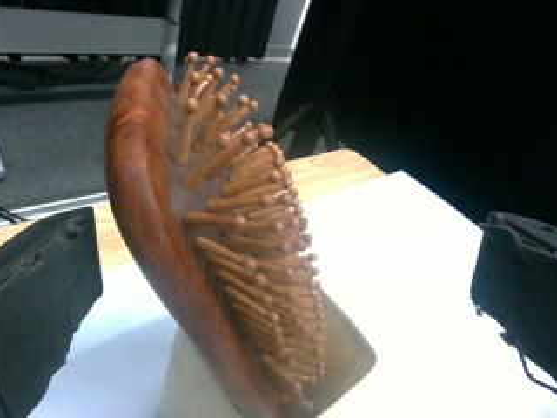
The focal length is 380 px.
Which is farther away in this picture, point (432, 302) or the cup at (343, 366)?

point (432, 302)

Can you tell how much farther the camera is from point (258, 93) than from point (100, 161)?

approximately 0.77 meters

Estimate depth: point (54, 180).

approximately 1.18 meters

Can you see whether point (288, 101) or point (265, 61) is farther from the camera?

point (265, 61)

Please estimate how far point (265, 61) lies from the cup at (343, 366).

approximately 2.52 meters

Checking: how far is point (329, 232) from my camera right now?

approximately 0.43 meters

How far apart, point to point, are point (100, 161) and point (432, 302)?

approximately 1.24 meters

